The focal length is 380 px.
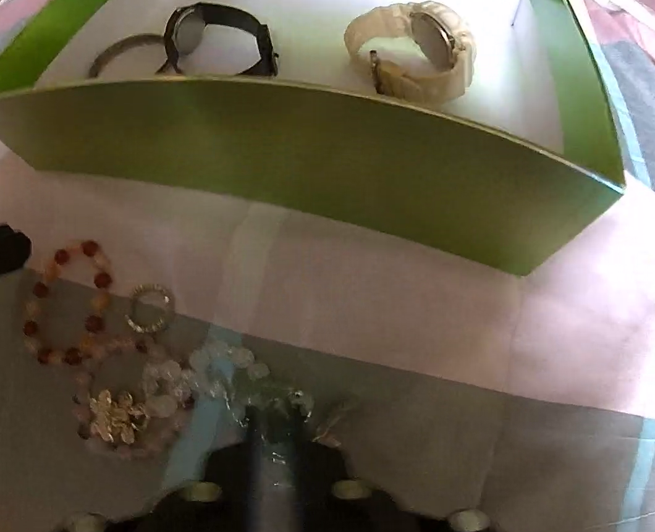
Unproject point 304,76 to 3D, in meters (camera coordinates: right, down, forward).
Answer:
(-0.009, -0.104, 0.189)

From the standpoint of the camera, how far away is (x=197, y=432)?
0.128 m

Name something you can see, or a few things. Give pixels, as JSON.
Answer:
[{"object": "clear crystal strand", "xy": [220, 369]}, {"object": "red-and-cream bead bracelet", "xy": [66, 314]}, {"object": "small sparkly ring", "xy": [151, 309]}]

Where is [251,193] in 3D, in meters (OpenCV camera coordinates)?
(-0.031, -0.031, 0.156)

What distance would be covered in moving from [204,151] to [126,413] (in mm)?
106

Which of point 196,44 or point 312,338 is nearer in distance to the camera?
point 312,338

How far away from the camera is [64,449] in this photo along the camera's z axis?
0.404ft

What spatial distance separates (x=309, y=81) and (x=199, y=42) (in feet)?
0.282

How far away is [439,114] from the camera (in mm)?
87

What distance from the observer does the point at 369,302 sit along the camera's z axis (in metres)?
0.145

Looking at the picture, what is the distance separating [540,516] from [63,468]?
20.8 centimetres

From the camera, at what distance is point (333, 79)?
0.188 meters

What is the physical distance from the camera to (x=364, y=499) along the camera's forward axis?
6.5 cm

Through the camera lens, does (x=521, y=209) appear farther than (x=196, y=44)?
No

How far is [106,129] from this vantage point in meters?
0.126

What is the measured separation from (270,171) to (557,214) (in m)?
0.099

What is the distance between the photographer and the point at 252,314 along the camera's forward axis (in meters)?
0.144

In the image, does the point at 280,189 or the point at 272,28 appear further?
the point at 272,28
